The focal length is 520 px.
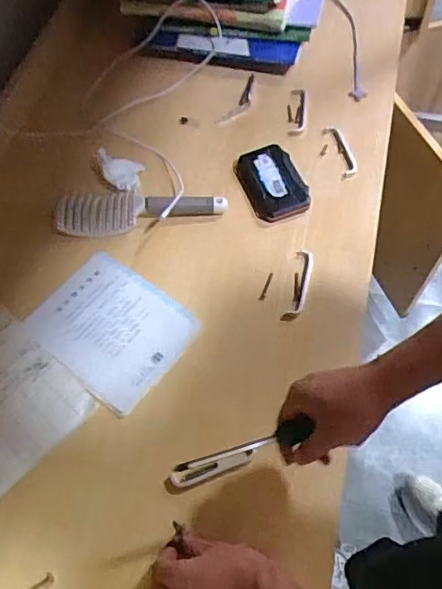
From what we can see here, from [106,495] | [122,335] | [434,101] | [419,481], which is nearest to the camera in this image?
[106,495]

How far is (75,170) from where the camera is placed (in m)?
0.807

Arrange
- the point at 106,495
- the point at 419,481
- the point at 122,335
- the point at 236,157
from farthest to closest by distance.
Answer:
the point at 419,481
the point at 236,157
the point at 122,335
the point at 106,495

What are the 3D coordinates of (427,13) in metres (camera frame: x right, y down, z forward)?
(0.434, -0.590, 1.100)

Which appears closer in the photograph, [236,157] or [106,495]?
[106,495]

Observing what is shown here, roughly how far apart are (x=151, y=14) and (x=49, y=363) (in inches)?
24.69

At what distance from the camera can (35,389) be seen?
61.9 cm

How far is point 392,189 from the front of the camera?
1017mm

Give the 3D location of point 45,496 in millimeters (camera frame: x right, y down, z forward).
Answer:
(-190, 220, 559)

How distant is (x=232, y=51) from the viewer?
868 millimetres

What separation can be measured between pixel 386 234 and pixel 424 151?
0.181 meters

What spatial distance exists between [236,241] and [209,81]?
319 millimetres

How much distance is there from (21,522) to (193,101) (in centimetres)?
65.3

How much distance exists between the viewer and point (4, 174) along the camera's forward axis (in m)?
0.798

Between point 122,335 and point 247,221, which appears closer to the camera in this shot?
point 122,335

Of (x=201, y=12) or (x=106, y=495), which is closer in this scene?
(x=106, y=495)

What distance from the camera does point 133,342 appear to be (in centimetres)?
64.4

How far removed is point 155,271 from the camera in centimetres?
69.2

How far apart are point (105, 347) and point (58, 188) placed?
0.318 metres

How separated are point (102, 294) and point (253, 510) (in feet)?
1.072

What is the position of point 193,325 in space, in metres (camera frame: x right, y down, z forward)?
(-0.035, 0.039, 0.656)

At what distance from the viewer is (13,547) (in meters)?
0.538

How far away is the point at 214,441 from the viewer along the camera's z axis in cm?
60.7
